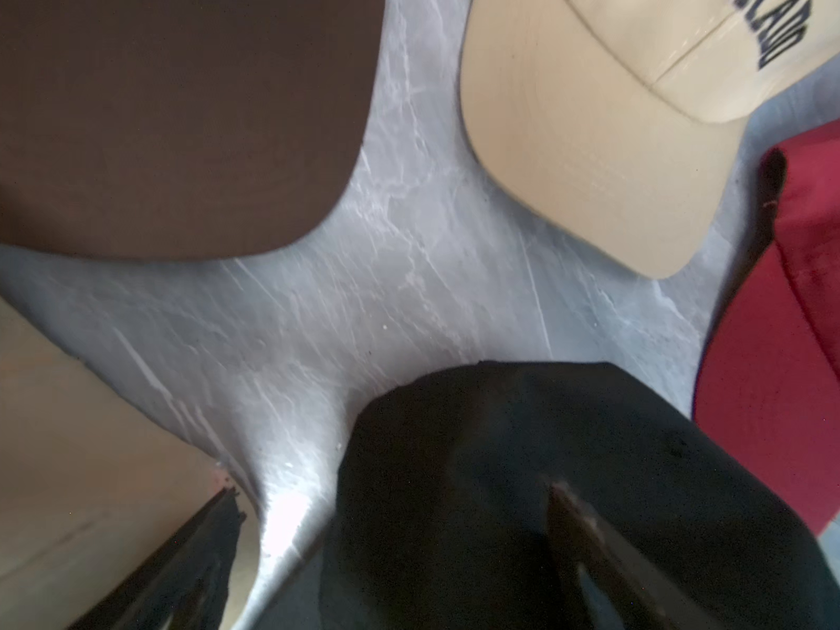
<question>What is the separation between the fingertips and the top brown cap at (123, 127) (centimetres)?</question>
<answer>13.1</answer>
